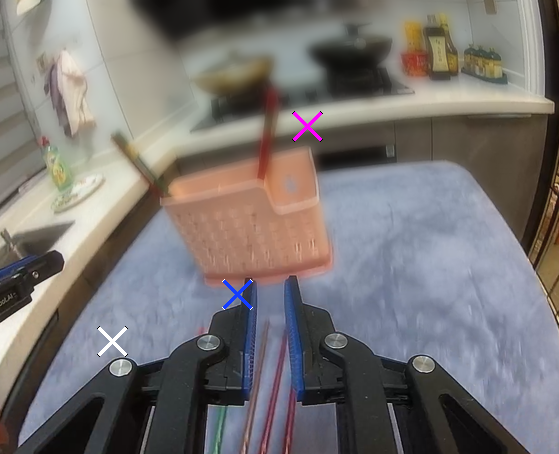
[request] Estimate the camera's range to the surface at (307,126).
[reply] about 29.8 inches
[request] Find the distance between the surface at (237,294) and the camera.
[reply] about 14.6 inches
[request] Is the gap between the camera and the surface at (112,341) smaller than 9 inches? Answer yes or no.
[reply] no
